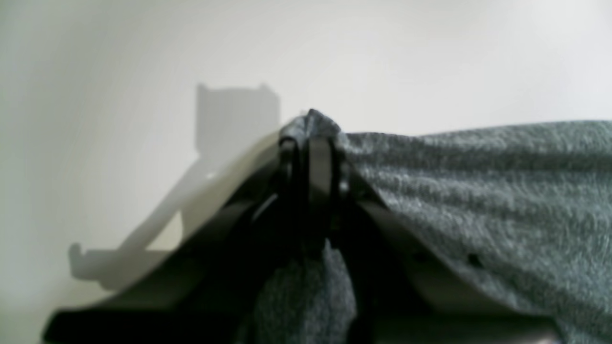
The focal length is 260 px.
- Let me know the depth of the spot at (84,188).
- about 125 mm
- Could you tell me how far apart the spot at (57,194) and the spot at (553,48) really are?
- about 267 mm
- depth from camera for the spot at (204,239)
- about 67 mm
- The spot at (587,54) is how far from the camera?
- about 137 mm
